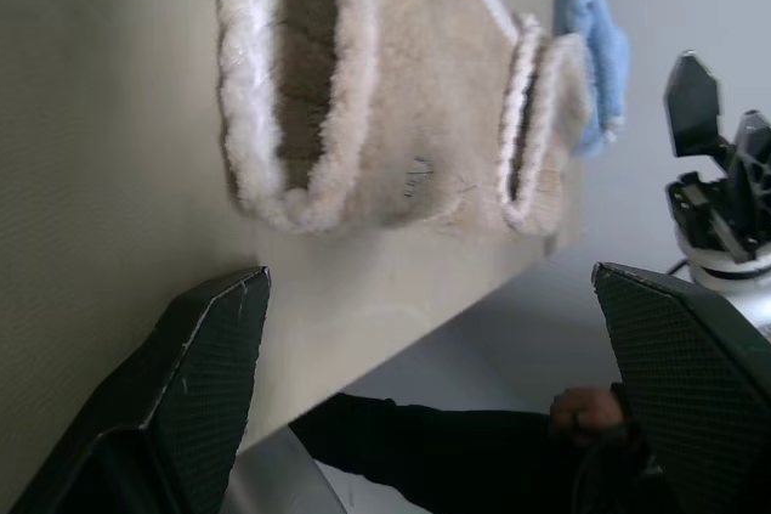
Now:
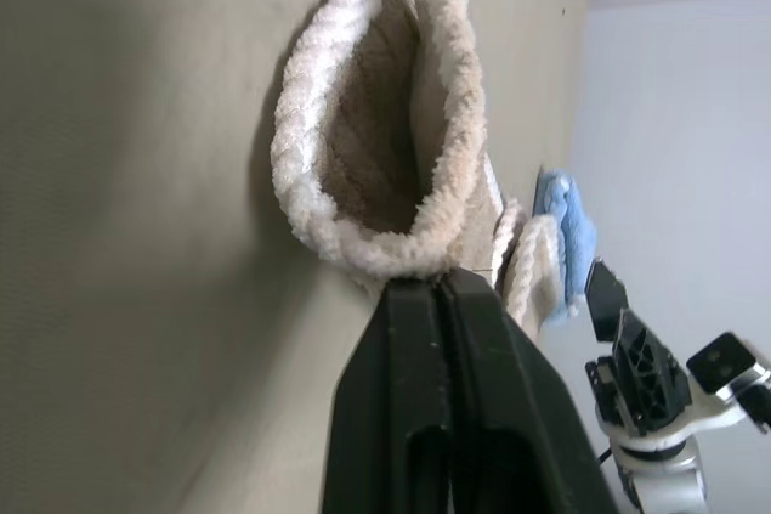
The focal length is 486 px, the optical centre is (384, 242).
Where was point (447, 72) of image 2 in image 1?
out of view
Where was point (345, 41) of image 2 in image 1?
out of view
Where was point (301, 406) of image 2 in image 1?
[323, 274]
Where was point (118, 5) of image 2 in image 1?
out of view
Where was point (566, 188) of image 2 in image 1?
out of view
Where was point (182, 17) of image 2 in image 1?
out of view
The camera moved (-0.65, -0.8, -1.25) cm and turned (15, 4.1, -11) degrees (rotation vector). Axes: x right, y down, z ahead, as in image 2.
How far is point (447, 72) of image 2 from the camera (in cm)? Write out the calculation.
Match in image 1: out of view, so can't triangulate
Depth by eye ≈ 10.9 cm
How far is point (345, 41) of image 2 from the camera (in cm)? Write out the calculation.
Match in image 1: out of view, so can't triangulate
Depth by eye ≈ 10.8 cm
